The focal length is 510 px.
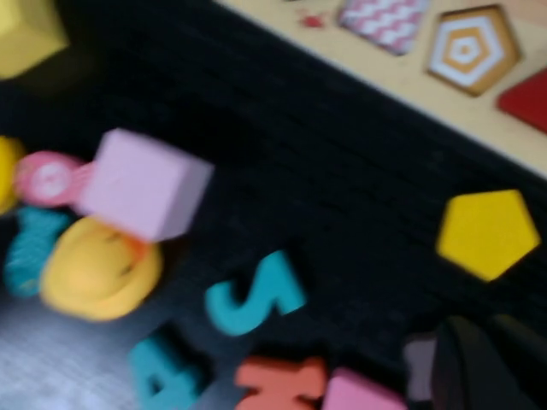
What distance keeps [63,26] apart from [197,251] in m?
0.114

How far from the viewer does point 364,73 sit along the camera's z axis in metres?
0.200

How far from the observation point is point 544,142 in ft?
0.620

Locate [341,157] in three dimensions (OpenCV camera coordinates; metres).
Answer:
(0.029, -0.021, 0.203)

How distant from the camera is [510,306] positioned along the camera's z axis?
0.634ft

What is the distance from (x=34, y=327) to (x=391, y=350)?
15.5cm

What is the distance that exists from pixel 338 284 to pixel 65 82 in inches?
5.70

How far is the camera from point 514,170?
19.1 centimetres

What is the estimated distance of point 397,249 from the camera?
200mm

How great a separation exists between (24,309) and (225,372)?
95 millimetres

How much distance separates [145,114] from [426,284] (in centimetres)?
13.3

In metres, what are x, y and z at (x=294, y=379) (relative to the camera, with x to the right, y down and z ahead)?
(0.011, 0.066, 0.203)

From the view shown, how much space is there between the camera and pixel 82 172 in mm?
218

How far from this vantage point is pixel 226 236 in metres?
0.213

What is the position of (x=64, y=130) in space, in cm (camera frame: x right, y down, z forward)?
(-8.8, -3.5, 22.6)

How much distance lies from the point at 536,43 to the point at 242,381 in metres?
0.170

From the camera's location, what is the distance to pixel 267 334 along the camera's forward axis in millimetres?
212

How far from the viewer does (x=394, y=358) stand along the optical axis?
0.202 metres
